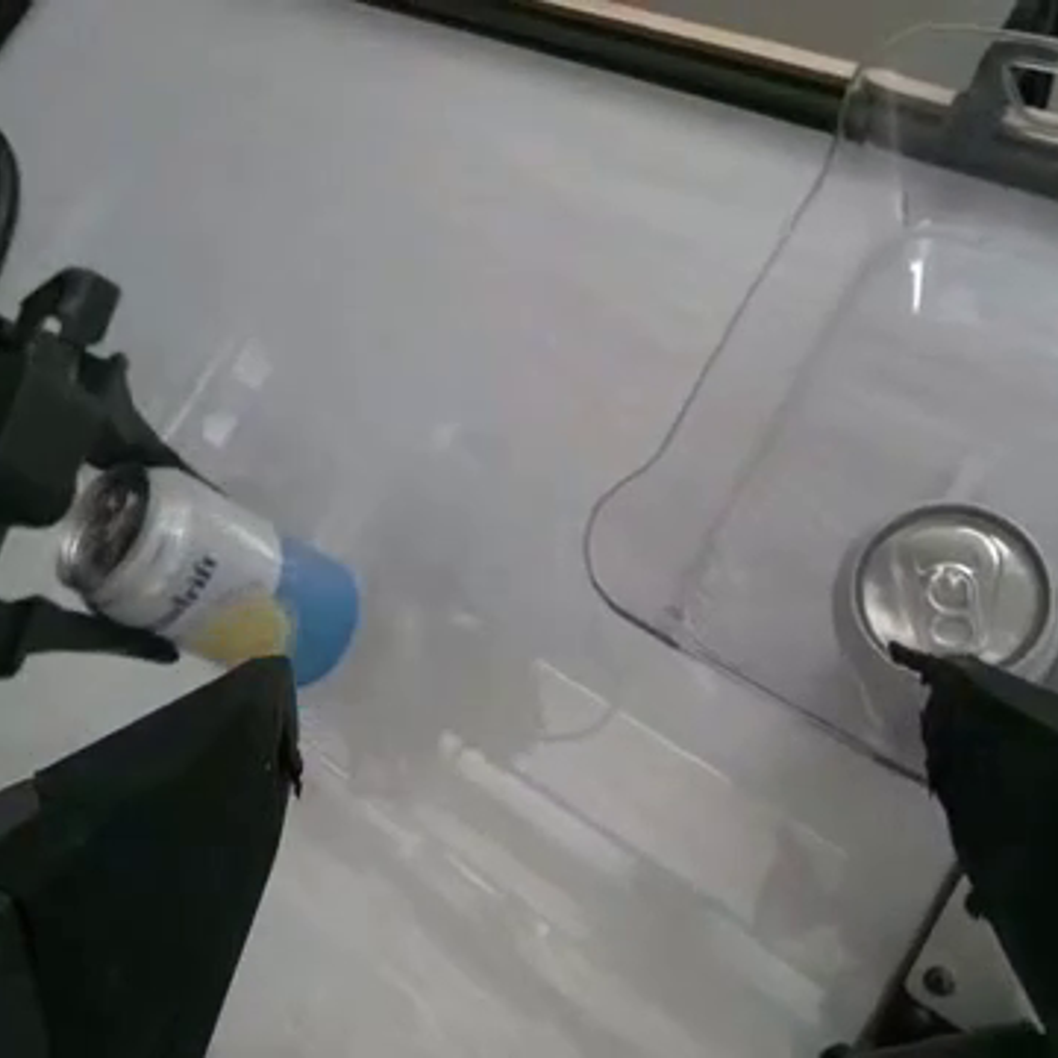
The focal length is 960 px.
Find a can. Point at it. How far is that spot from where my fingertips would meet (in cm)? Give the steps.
Where the fingertips would meet: pixel (620, 691), depth ≈ 10.9 cm
Can: pixel (177, 562), depth ≈ 35.2 cm
Forward = object depth - fingertip depth = 35.2 - 10.9 = 24.3 cm
Right of the fingertips ≈ -14.0 cm
Down from the fingertips ≈ -0.6 cm
Straight-line distance = √(forward² + right² + down²) = √(24.3² + (-14.0)² + (-0.6)²) = 28.1 cm
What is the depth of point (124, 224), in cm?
64.0
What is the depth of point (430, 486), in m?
0.501
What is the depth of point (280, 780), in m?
0.101
